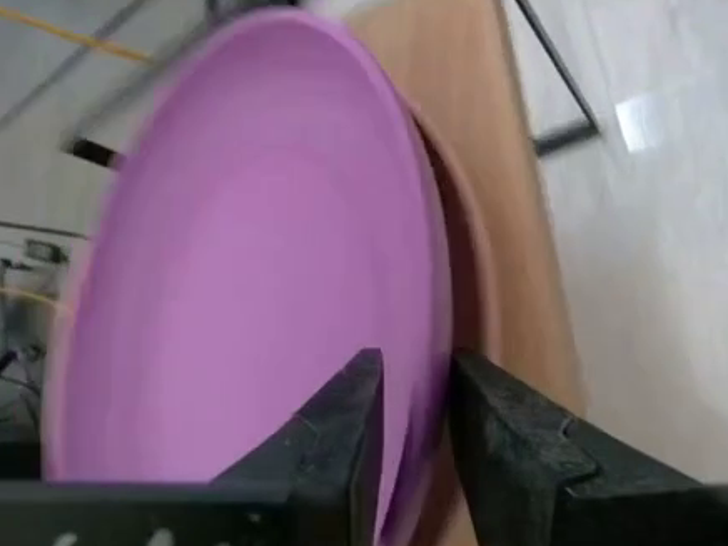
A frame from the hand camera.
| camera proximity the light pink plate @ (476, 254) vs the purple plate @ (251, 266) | The light pink plate. |
